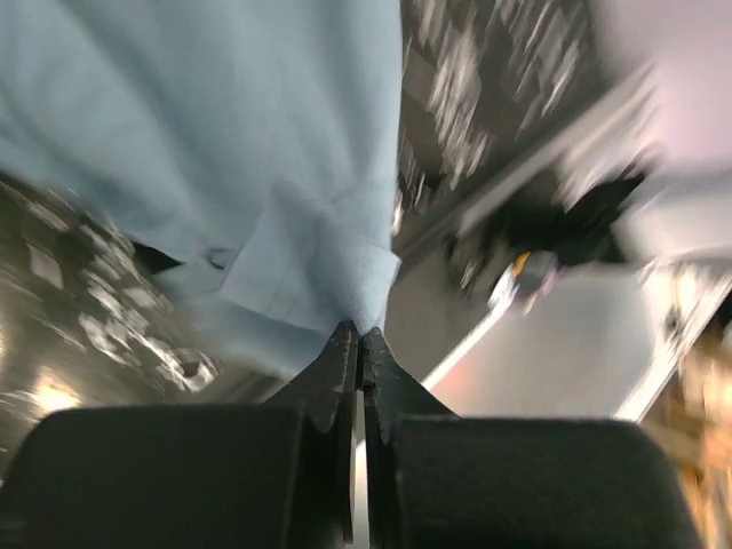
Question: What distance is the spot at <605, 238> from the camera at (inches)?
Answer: 14.9

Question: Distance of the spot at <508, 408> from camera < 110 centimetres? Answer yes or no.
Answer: Yes

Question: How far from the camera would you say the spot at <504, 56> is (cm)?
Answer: 46.1

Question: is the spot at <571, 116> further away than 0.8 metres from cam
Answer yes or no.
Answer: No

